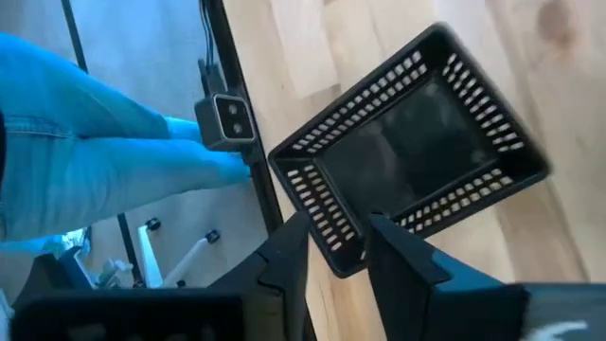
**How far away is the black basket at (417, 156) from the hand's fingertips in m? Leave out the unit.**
0.168

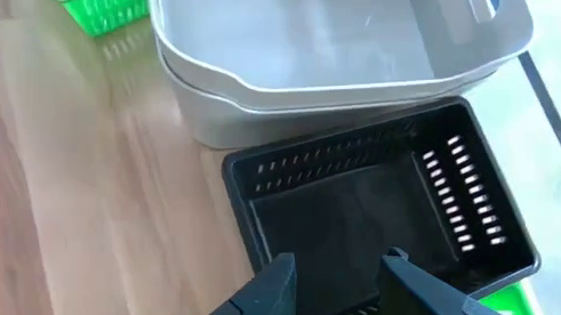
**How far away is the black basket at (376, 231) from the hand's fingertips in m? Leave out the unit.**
0.207

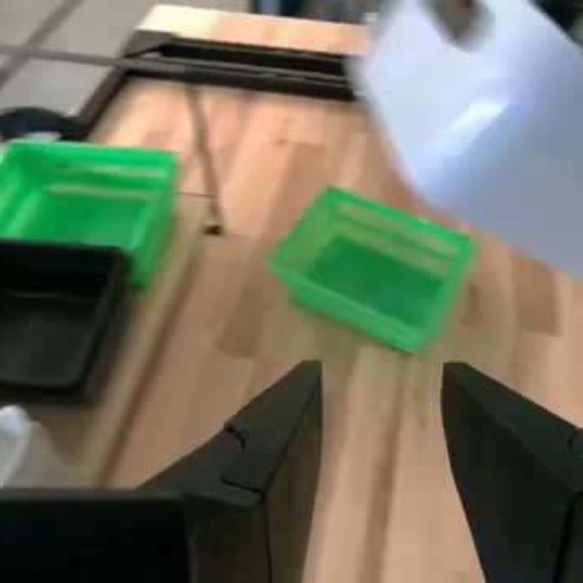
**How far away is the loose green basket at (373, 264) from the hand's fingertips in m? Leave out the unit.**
0.407

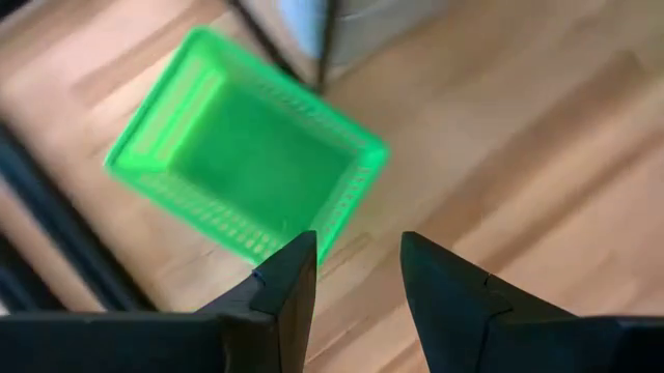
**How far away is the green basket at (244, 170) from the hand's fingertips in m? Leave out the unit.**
0.184

